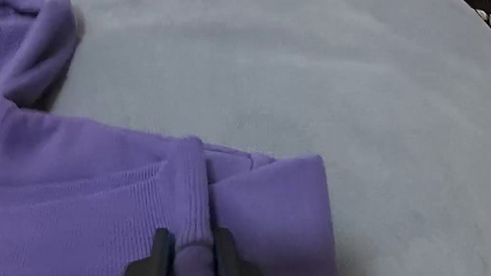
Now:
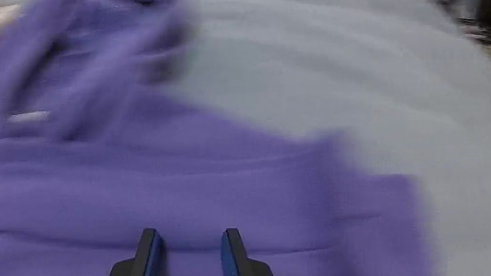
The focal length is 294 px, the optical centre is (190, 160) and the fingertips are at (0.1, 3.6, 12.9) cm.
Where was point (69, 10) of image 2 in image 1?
out of view
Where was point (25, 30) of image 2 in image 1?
out of view
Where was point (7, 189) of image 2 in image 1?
out of view
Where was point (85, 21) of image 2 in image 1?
out of view
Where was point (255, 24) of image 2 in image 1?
[146, 5]
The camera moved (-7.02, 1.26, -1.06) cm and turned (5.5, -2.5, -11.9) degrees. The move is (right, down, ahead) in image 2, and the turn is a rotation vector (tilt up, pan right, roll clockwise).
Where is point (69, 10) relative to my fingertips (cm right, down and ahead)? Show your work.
Match in image 1: out of view, so can't triangulate
Estimated depth ≈ 25.8 cm
Right of the camera ≈ -12.6 cm
Down from the camera ≈ -15.6 cm
From the fingertips = (right, down, depth) - fingertips = (-12.6, -15.6, 25.8) - (0.1, 3.6, 12.9) = (-12.7, -19.2, 12.9) cm
Between the fingers? no
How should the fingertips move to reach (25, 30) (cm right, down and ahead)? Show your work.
Match in image 1: out of view, so can't triangulate
Estimated depth ≈ 23.7 cm
Right of the camera ≈ -16.4 cm
Down from the camera ≈ -12.9 cm
From the fingertips = (right, down, depth) - fingertips = (-16.4, -12.9, 23.7) - (0.1, 3.6, 12.9) = (-16.5, -16.5, 10.8) cm
Between the fingers? no
